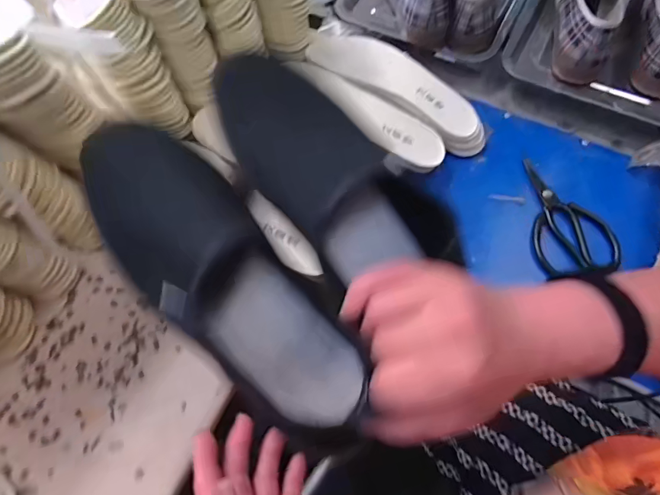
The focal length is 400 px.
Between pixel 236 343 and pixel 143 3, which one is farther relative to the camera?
pixel 143 3

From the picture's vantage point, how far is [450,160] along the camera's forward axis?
0.548m

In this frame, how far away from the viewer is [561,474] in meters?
0.264

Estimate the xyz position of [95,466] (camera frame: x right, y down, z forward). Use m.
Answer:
(-0.222, 0.208, 0.417)

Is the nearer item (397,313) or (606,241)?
(397,313)

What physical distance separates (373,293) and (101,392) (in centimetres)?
36.4

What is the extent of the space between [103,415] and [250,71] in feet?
1.218

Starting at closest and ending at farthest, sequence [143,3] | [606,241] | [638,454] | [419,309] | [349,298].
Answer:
[419,309]
[349,298]
[638,454]
[143,3]
[606,241]

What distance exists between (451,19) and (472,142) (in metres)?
0.187

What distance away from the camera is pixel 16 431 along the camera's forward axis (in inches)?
17.04

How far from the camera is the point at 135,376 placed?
1.452 feet

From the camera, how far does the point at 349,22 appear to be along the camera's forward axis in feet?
2.049

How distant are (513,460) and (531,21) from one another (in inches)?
24.08

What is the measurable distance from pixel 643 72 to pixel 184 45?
0.598 meters

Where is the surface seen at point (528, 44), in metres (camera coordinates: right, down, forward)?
(0.304, -0.310, 0.580)

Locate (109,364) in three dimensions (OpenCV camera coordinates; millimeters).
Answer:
(-229, 121, 450)

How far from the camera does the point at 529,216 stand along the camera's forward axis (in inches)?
19.83

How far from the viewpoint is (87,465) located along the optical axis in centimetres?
41.9

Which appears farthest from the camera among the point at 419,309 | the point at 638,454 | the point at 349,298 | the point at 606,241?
the point at 606,241

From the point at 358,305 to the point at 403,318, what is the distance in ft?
0.096

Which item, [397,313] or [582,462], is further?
[582,462]

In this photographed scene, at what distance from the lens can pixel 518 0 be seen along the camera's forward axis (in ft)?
1.983

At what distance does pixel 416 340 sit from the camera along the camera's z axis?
190mm
